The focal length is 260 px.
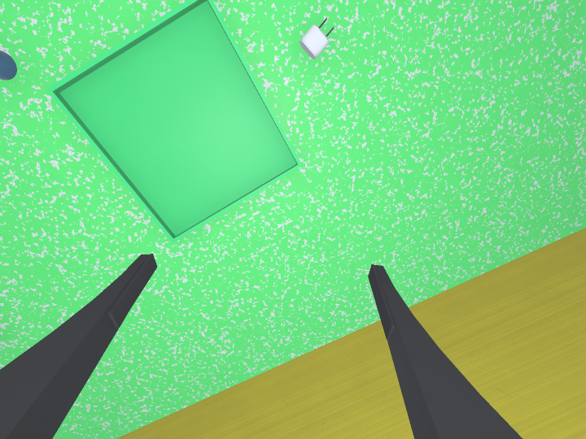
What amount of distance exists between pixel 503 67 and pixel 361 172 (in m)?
0.25

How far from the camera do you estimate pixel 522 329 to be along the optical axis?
1.483 ft

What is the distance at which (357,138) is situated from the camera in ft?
1.23

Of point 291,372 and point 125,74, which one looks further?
point 291,372

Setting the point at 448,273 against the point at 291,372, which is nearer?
the point at 448,273

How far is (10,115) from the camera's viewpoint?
308 mm

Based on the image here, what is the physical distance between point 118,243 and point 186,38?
0.29 m

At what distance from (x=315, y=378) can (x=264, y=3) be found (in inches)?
24.72

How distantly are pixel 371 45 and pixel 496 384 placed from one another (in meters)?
0.53

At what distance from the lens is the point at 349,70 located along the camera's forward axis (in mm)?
346

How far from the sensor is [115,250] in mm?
374

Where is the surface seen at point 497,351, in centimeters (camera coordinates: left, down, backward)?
(-34.7, 22.5, -43.6)

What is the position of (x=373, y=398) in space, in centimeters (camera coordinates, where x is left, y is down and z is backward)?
(-14.1, 31.2, -44.6)

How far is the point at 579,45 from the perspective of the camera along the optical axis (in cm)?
38.1

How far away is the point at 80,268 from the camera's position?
374mm

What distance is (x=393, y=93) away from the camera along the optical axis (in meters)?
0.36

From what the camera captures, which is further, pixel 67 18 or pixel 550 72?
pixel 550 72
